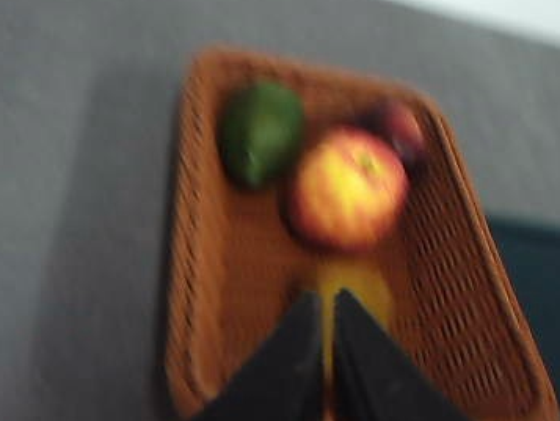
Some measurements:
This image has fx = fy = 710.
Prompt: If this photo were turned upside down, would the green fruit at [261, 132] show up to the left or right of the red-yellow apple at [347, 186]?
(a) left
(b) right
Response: b

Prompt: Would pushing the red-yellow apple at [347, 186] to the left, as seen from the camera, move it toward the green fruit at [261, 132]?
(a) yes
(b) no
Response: a

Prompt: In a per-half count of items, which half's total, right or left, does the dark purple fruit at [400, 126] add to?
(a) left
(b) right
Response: b

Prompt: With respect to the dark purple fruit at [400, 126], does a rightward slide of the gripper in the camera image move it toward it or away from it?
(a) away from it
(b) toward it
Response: b

